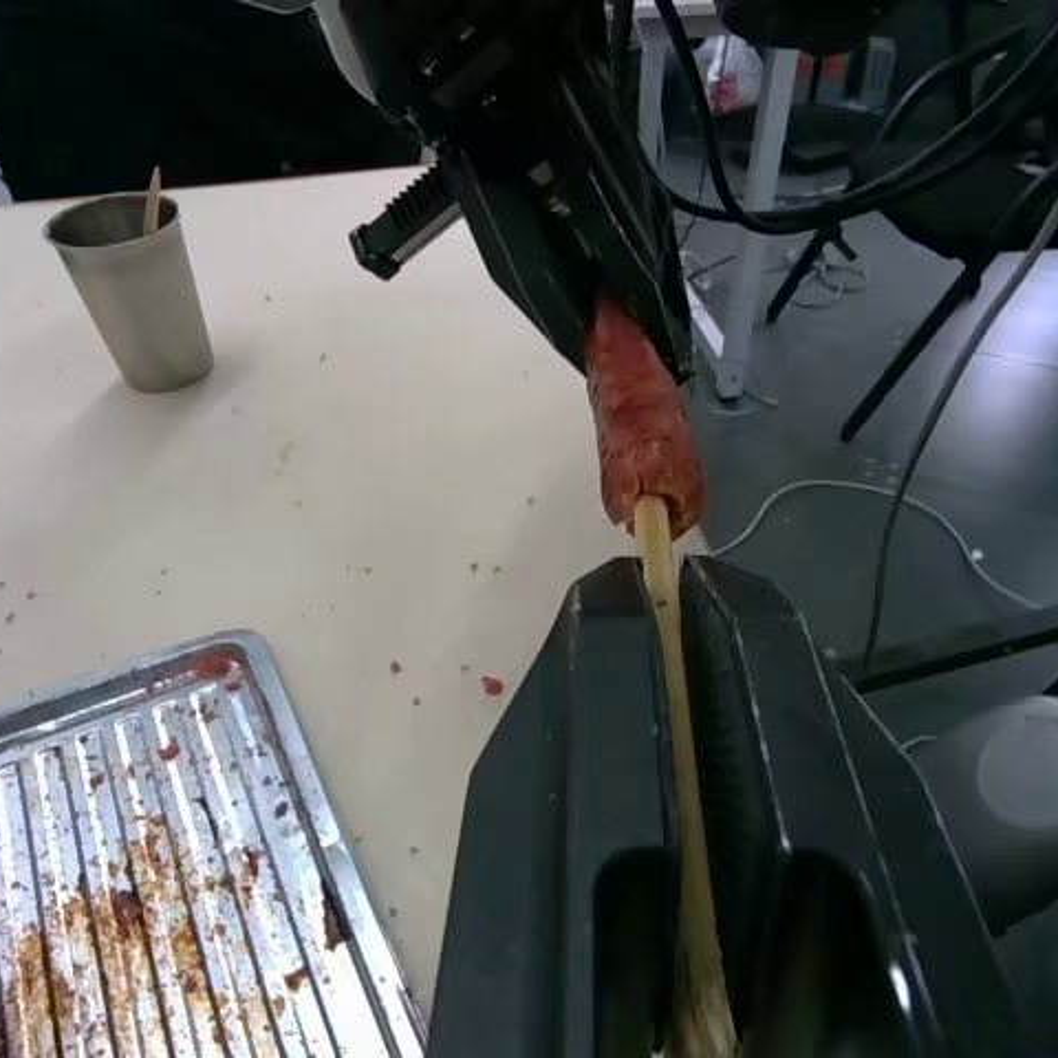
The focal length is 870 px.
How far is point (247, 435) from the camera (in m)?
0.42
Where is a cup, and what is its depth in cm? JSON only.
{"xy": [133, 296], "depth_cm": 41.6}
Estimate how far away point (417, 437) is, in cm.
42.0
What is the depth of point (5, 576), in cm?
35.1
